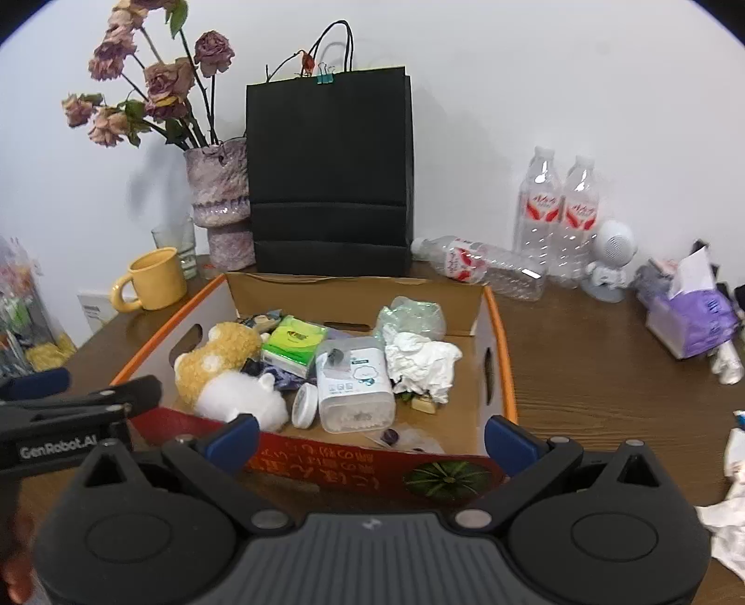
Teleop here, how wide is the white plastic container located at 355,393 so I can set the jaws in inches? 2.4 in
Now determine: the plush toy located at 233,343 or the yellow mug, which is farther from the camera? the yellow mug
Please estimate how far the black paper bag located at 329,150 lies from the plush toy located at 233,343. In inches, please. 12.3 in
